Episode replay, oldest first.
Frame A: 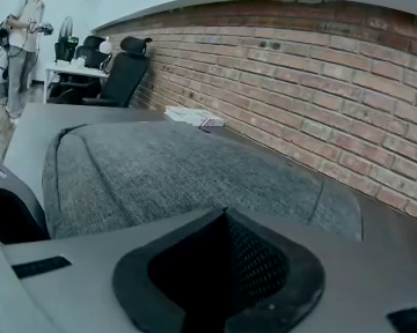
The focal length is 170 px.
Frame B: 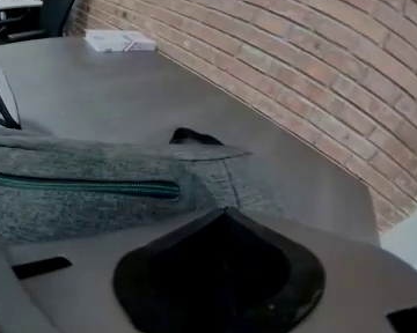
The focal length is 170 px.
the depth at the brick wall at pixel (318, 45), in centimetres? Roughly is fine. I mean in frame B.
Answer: 34 cm
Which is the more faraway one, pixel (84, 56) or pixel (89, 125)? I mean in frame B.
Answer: Pixel (84, 56)
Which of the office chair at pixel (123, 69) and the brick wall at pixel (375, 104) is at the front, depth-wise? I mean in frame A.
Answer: The brick wall
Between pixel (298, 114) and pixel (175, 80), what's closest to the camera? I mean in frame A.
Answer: Pixel (298, 114)
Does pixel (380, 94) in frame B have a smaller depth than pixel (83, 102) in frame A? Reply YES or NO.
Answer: YES
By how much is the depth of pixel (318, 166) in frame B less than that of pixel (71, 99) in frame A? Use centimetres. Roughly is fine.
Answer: 89 cm
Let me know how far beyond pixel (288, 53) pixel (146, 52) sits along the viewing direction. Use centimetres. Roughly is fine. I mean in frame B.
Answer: 19 cm
